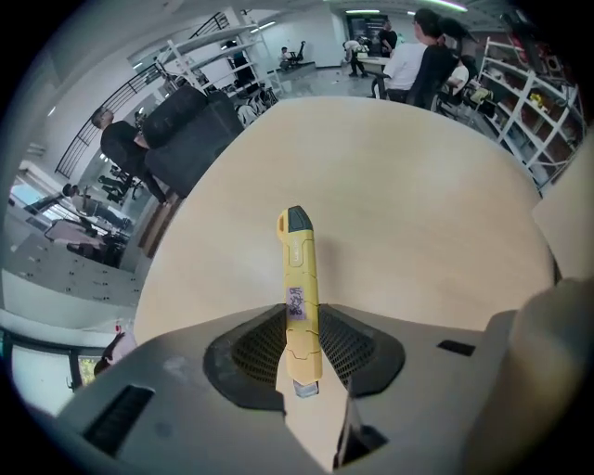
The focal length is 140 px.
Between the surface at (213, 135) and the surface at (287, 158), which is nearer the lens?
the surface at (287, 158)
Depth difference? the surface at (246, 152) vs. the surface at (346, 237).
11.3 centimetres
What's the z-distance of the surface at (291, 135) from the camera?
33.3 centimetres
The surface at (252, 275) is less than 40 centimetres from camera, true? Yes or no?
yes
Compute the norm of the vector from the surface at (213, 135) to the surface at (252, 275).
72.4 centimetres
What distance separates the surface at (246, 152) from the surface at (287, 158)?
13.9 centimetres
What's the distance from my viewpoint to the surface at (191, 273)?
26.2 centimetres
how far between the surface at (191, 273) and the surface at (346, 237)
33.2 centimetres
